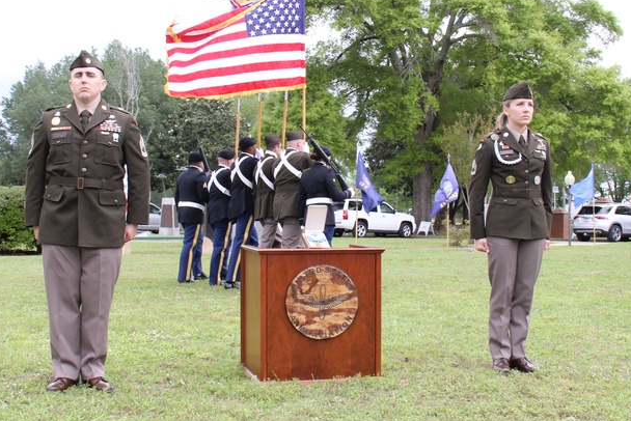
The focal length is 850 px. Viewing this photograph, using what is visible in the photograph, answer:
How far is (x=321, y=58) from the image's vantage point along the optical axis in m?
35.2

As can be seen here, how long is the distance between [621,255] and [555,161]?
50.3ft

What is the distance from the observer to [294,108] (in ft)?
103

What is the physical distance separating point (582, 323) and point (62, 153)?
5.17m

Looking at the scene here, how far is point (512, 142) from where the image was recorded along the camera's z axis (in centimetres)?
609

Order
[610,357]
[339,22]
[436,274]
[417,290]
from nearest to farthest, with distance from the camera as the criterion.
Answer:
[610,357], [417,290], [436,274], [339,22]

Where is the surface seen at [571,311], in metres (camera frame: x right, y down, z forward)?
(2.67, 1.06, 8.93)

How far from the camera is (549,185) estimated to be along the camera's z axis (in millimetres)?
6208

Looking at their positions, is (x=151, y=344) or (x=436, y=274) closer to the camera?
(x=151, y=344)

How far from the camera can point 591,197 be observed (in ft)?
101

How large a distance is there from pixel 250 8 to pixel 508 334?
4056mm

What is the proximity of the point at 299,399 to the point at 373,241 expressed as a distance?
2659cm

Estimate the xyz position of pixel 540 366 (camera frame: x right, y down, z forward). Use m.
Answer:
(1.56, 1.08, 5.94)

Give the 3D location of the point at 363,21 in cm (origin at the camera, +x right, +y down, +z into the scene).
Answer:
(189, -743, 3321)

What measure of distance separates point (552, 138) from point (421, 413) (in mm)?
29116

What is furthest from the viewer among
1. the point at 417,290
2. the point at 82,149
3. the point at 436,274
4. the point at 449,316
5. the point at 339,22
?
the point at 339,22

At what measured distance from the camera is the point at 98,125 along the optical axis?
5.30 metres

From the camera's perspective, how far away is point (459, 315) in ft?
28.0

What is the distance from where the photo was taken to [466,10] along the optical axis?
111 feet

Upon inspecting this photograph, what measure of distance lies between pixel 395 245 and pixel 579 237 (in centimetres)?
1088

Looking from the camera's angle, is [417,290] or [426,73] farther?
[426,73]

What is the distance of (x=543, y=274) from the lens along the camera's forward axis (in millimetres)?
13709

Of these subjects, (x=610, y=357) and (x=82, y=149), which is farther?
(x=610, y=357)
